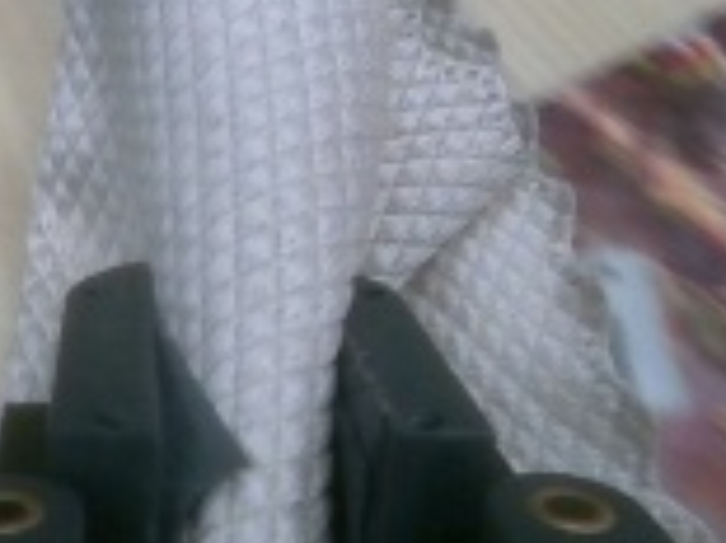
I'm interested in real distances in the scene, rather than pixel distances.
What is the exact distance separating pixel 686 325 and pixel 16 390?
75 mm

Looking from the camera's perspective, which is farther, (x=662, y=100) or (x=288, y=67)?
(x=662, y=100)

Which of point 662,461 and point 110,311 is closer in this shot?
point 110,311

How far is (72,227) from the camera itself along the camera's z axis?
0.316ft

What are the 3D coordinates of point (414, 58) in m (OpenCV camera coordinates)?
(0.005, -0.022, 0.109)

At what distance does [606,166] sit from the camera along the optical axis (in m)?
0.134

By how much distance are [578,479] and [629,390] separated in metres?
0.035

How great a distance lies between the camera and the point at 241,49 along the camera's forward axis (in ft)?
0.277

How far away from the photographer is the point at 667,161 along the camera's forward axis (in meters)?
0.135

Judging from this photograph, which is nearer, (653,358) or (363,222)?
(363,222)

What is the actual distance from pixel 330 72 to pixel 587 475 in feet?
0.139

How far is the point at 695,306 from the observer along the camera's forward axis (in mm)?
126

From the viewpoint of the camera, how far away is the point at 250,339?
79mm

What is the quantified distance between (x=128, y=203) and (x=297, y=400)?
2.6 centimetres

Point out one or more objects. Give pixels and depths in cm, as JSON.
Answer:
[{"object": "bunched white cloth", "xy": [241, 119], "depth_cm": 8.3}]

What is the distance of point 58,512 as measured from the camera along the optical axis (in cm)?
6.2

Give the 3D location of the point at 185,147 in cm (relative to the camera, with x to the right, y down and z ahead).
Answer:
(-1.5, -1.0, 8.4)

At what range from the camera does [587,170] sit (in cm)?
13.3
